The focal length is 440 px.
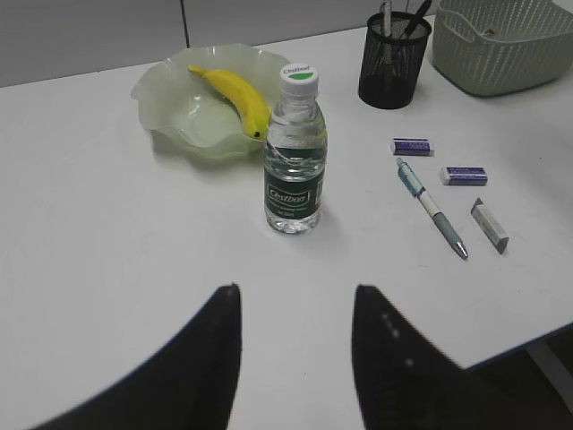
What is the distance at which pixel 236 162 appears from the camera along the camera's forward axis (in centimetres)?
52.3

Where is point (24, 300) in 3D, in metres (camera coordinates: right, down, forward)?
(-0.232, 0.091, 0.394)

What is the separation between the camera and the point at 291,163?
38.3 cm

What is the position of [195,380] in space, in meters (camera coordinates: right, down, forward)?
(-0.015, 0.030, 0.074)

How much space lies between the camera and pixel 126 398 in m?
0.068

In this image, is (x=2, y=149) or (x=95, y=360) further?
(x=2, y=149)

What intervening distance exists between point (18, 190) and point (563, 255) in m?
0.574

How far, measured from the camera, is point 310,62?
682 millimetres

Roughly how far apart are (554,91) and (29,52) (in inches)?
28.96

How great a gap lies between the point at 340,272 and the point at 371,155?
178 mm

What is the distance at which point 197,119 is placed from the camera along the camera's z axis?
57.6 cm

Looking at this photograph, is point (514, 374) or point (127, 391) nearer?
point (127, 391)

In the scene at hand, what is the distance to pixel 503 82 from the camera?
1.979 feet

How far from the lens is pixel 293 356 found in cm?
36.5

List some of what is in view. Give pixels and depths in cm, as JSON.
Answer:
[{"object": "bottle", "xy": [294, 152], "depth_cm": 37.5}]

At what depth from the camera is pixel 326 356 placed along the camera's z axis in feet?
1.201

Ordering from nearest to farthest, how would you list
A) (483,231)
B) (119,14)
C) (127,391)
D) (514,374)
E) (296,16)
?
(127,391) → (483,231) → (119,14) → (296,16) → (514,374)

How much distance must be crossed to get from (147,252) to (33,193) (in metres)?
0.158
